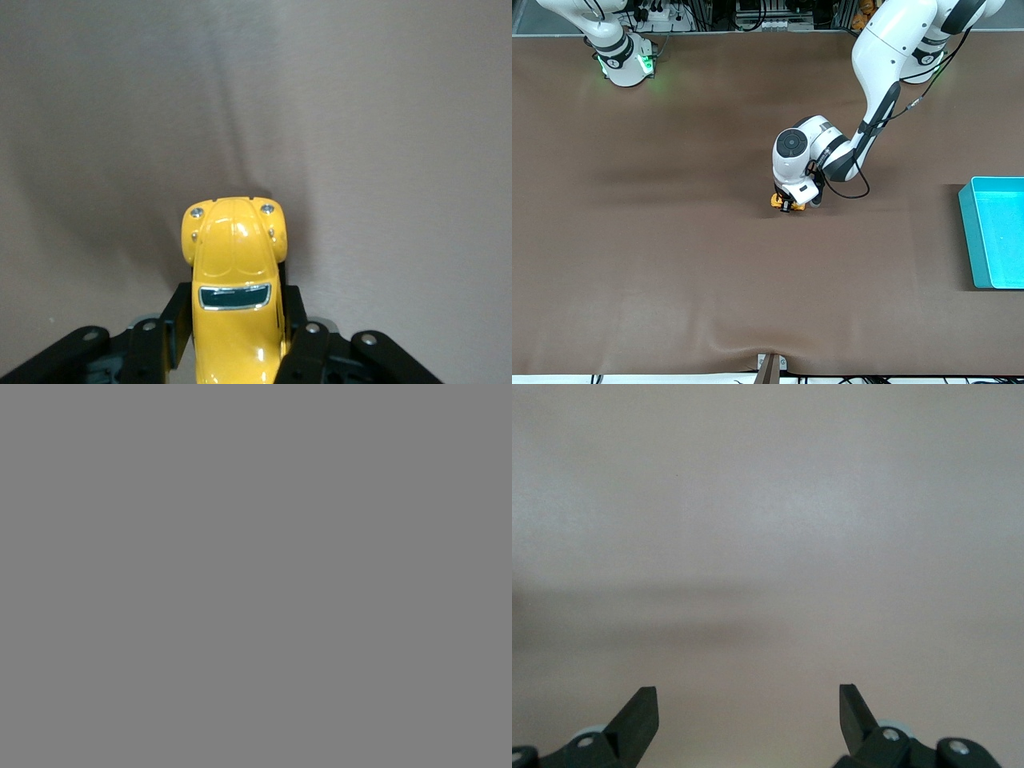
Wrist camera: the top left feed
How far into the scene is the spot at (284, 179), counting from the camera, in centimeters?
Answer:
15.0 cm
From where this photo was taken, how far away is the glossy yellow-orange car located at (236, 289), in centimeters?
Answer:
12.1 cm
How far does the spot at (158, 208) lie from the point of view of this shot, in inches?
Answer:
5.9 in
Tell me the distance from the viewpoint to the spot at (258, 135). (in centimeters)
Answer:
14.7 cm
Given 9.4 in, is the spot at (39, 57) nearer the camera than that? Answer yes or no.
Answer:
yes
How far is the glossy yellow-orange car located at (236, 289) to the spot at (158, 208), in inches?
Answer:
2.3 in
